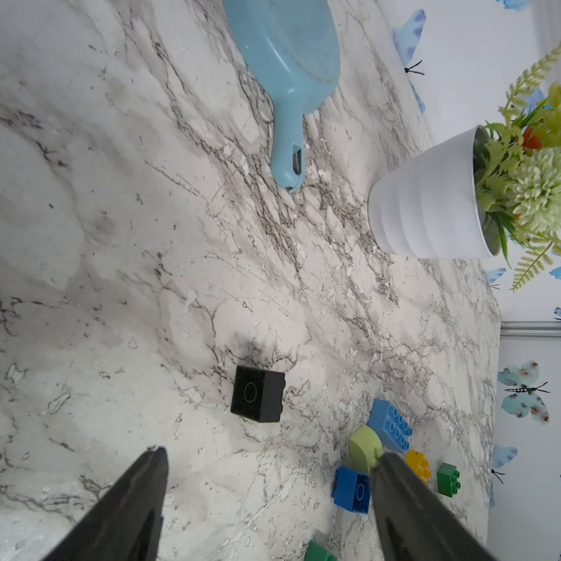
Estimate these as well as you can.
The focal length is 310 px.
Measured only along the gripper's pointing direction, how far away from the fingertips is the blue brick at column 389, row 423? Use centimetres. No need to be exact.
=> Close to 18 centimetres.
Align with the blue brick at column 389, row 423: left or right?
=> I'm going with right.
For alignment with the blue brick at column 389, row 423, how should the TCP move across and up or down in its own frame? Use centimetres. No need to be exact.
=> The gripper should go 13 centimetres right and 19 centimetres down.
